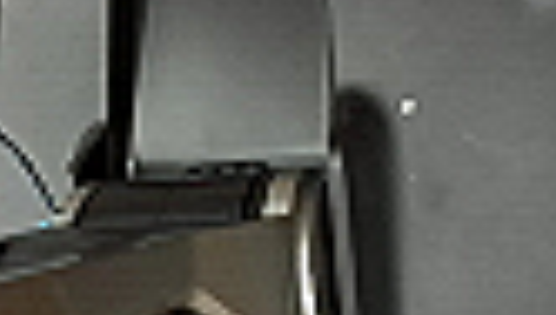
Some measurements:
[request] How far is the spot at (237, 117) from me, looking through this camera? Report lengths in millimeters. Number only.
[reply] 486
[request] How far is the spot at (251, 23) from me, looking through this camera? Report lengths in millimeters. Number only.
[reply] 491
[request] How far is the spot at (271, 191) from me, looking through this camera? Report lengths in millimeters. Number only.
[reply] 374
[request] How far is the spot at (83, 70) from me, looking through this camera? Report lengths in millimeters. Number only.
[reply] 517
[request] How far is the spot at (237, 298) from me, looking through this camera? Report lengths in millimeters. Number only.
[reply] 314
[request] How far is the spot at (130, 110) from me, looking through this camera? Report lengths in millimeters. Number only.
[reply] 526
